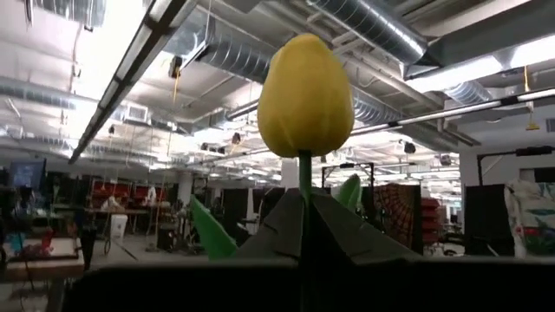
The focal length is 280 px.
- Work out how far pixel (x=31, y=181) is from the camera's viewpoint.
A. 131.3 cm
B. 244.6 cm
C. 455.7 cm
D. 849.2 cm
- B
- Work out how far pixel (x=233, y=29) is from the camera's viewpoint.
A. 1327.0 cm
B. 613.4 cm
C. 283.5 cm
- C
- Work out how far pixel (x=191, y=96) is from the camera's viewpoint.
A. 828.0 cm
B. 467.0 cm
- B
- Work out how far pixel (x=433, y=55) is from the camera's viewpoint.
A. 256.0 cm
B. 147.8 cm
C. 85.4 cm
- A
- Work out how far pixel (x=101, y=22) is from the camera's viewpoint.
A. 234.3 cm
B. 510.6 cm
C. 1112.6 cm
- A
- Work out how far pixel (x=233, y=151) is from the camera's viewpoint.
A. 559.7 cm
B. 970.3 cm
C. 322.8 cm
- A
